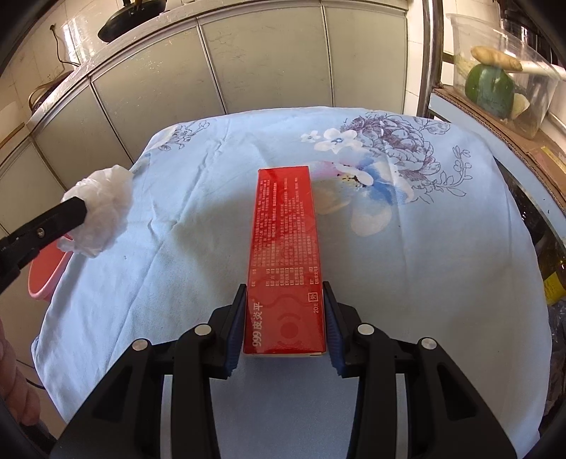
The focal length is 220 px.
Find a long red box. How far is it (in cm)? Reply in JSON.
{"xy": [286, 308], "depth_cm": 10.4}
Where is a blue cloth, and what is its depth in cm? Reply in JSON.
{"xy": [425, 241], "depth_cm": 13.7}
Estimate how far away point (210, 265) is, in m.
0.152
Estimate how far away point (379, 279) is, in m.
0.127
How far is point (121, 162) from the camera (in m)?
0.621
